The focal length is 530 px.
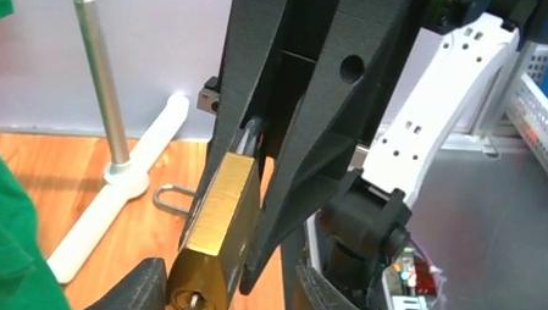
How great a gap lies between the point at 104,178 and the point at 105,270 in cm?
13.7

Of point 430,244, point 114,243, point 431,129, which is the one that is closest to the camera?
point 431,129

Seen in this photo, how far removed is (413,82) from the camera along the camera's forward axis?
0.821 m

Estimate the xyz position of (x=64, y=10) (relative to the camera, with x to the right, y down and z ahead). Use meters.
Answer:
(-0.289, -0.197, 0.724)

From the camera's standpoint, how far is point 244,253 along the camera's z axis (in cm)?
15.4

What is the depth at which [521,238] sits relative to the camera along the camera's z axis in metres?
0.706

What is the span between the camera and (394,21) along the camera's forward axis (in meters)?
0.178

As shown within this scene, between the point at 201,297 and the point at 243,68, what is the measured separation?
3.29 inches

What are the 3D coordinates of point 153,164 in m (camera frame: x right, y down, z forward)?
(-0.170, 0.014, 0.730)

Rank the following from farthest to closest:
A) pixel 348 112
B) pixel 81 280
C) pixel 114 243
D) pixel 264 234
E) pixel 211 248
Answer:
pixel 114 243 > pixel 81 280 > pixel 348 112 > pixel 264 234 > pixel 211 248

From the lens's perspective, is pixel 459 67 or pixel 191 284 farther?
pixel 459 67

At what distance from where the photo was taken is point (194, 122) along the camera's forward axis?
2.707ft

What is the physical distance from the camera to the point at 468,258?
66.7 centimetres

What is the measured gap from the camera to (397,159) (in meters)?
0.521

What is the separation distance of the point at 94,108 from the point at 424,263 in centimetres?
54.4

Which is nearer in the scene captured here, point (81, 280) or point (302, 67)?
point (302, 67)

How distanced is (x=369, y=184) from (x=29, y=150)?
19.30 inches

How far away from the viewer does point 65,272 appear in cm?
56.4

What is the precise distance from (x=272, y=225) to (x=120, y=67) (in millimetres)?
674

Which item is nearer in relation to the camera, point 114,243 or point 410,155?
point 410,155

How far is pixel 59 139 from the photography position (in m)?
0.759

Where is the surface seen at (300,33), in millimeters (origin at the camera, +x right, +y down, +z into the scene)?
(10, -45, 206)

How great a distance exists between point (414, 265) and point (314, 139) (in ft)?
1.700
